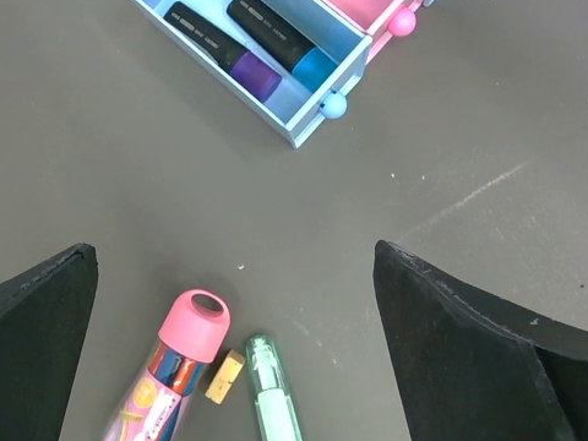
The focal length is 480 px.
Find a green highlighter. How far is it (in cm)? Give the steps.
Pixel: (281, 434)
Edge pixels: (255, 402), (289, 394)
Size in the image = √((289 − 255)² + (402 − 394)²) = 35 px
Actual size ≈ 2.5 cm
Depth = focal length × actual size ÷ size in the image = 480 × 2.5 ÷ 35 = 34.3 cm
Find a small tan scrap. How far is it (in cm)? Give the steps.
Pixel: (229, 370)
Edge pixels: (212, 399), (239, 354)
Size in the image = √((239 − 212)² + (399 − 354)²) = 52 px
Actual size ≈ 3.6 cm
Depth = focal length × actual size ÷ size in the image = 480 × 3.6 ÷ 52 = 33.2 cm
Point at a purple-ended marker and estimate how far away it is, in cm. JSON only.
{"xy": [232, 56], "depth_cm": 34.7}
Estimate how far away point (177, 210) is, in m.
0.37
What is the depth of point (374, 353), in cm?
33.8
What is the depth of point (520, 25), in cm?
34.7
